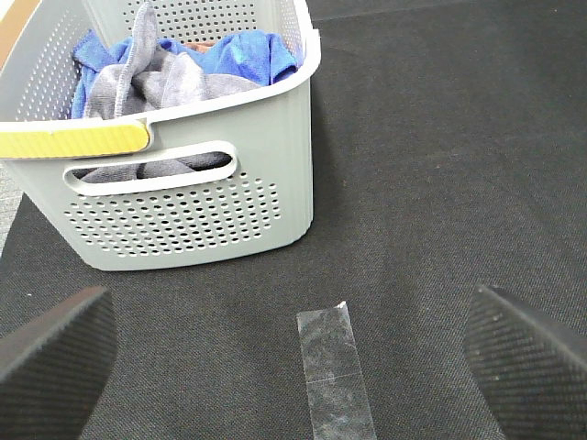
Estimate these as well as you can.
Is the yellow strip at (74,141) further back in the scene than the bright blue cloth at (249,50)? Format: JSON
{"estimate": false}

Which of the grey-lavender towel at (175,84) or the grey perforated basket at (184,215) is the shorter distance from the camera? Format: JSON
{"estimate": "grey perforated basket"}

Verify: pixel (549,324) has smaller depth from the camera than pixel (440,349). Format: JSON
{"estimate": true}

Camera-to-pixel (490,143) range? Use cm. Roughly is fine. Format: JSON
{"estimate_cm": 51}

As seen in the photo, which lies farther from the camera: pixel (392,142) or pixel (416,306)? Format: JSON
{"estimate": "pixel (392,142)"}

Estimate the real-world distance between pixel (352,190) and the yellow strip at (74,141). Use cm. Roughly is fine. Format: JSON
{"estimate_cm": 28}

How far away from the viewer does pixel (352,190) sit? Use cm. Roughly is fine. Format: JSON
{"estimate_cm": 48}

